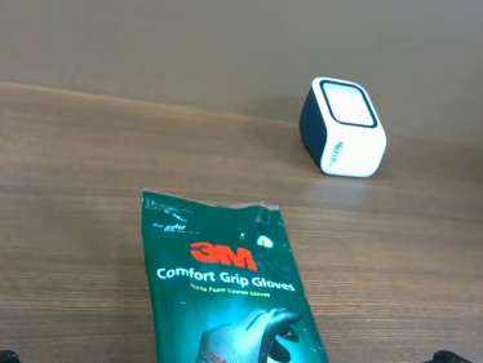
What gripper opening do I need for the small white scanner box?
Around 0.109 m
